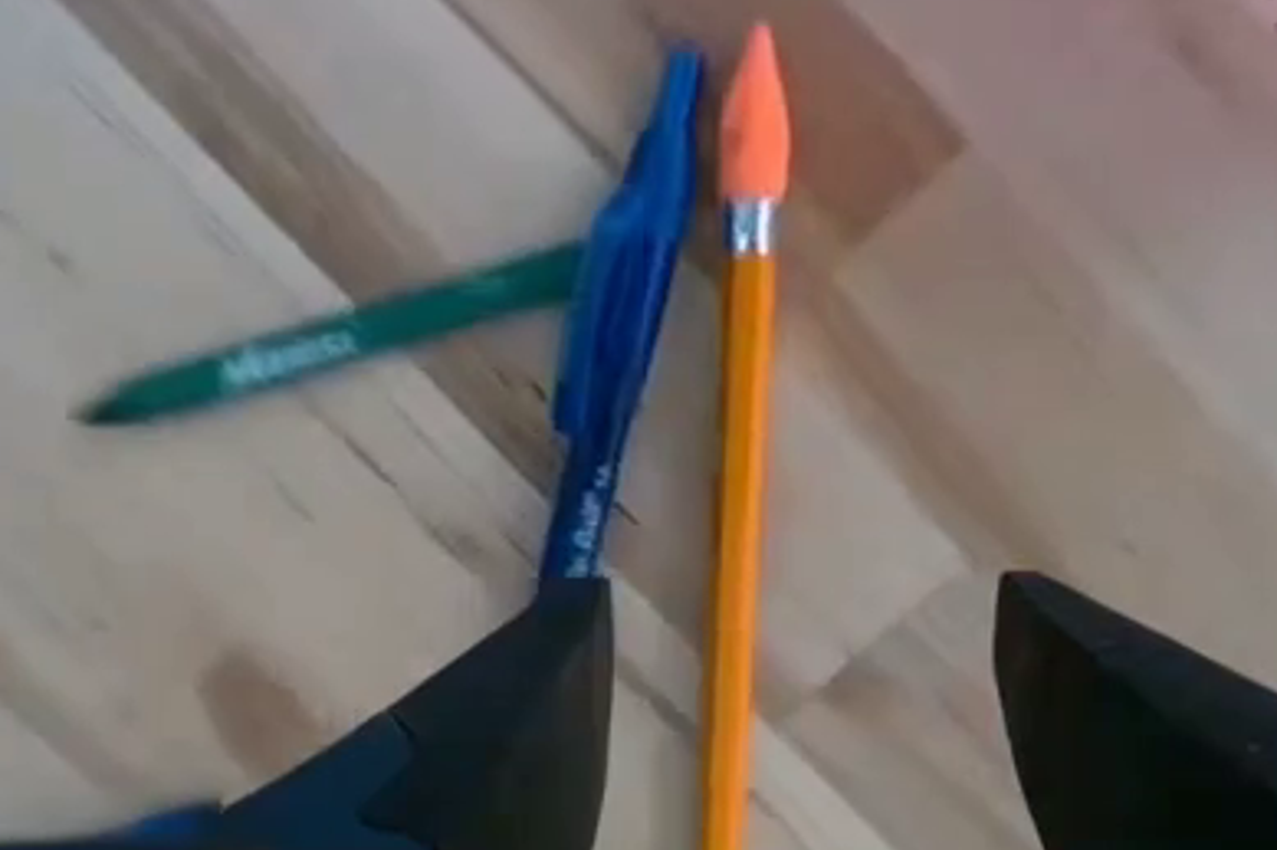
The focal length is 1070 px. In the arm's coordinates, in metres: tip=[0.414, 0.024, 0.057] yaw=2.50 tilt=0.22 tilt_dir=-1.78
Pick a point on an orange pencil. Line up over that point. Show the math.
Orange pencil: pixel (736, 530)
Where the gripper would land: (820, 489)
Gap right in the picture ~ -0.013 m
Gap up in the picture ~ -0.006 m
Picture right, in the arm's axes = (cos(yaw), sin(yaw)) = (cos(2.50), sin(2.50)) = (-0.801, 0.598)
Picture up, in the arm's axes = (-sin(yaw), cos(yaw)) = (-0.598, -0.801)
Move = gap right * picture right + gap up * picture up = -0.013 * (-0.801, 0.598) + (-0.006) * (-0.598, -0.801) = (0.014, -0.003) m
Goal = tip + move = (0.414, 0.024) + (0.014, -0.003) = (0.428, 0.021) m
Length of the move = sqrt(0.014**2 + (-0.003)**2) = 0.014 m
Lined up already (within 0.02 m)? 0.014 < 0.02, so yes
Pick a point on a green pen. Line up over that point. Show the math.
Green pen: pixel (333, 336)
Where the gripper would land: (820, 489)
Gap right in the picture ~ -0.078 m
Gap up in the picture ~ 0.024 m
Picture right, in the arm's axes = (cos(yaw), sin(yaw)) = (cos(2.50), sin(2.50)) = (-0.801, 0.598)
Picture up, in the arm's axes = (-sin(yaw), cos(yaw)) = (-0.598, -0.801)
Move = gap right * picture right + gap up * picture up = -0.078 * (-0.801, 0.598) + 0.024 * (-0.598, -0.801) = (0.048, -0.066) m
Goal = tip + move = (0.414, 0.024) + (0.048, -0.066) = (0.462, -0.042) m
Length of the move = sqrt(0.048**2 + (-0.066)**2) = 0.082 m
Lined up already (within 0.02 m)? 0.082 >= 0.02, so no
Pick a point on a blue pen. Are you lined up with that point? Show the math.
Blue pen: pixel (625, 303)
Where the gripper would land: (820, 489)
Gap right in the picture ~ -0.031 m
Gap up in the picture ~ 0.029 m
Picture right, in the arm's axes = (cos(yaw), sin(yaw)) = (cos(2.50), sin(2.50)) = (-0.801, 0.598)
Picture up, in the arm's axes = (-sin(yaw), cos(yaw)) = (-0.598, -0.801)
Move = gap right * picture right + gap up * picture up = -0.031 * (-0.801, 0.598) + 0.029 * (-0.598, -0.801) = (0.007, -0.042) m
Goal = tip + move = (0.414, 0.024) + (0.007, -0.042) = (0.421, -0.018) m
Length of the move = sqrt(0.007**2 + (-0.042)**2) = 0.043 m
Lined up (within 0.02 m)? 0.043 >= 0.02, so no
